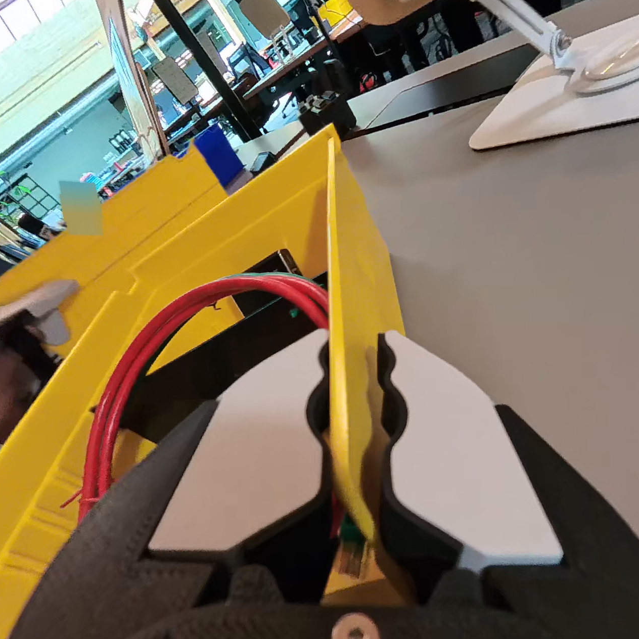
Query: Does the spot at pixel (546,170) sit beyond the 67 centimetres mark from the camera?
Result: no
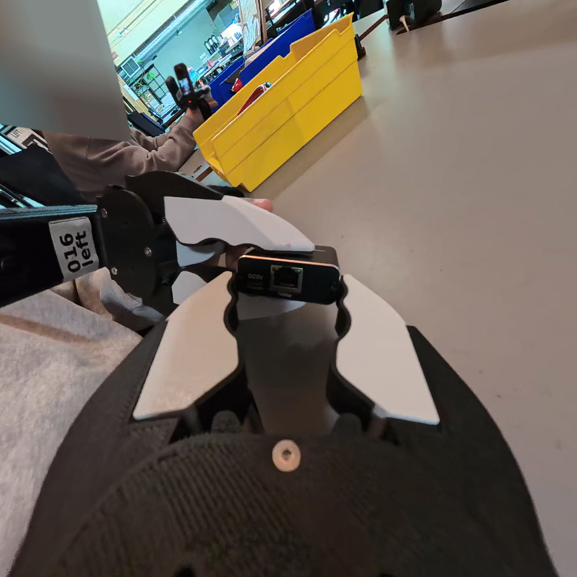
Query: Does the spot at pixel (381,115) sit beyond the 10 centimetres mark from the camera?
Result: yes
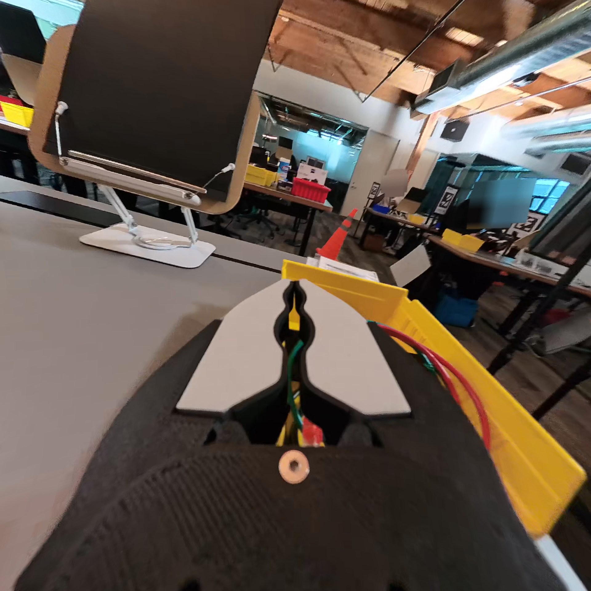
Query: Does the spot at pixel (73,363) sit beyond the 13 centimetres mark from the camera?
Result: yes
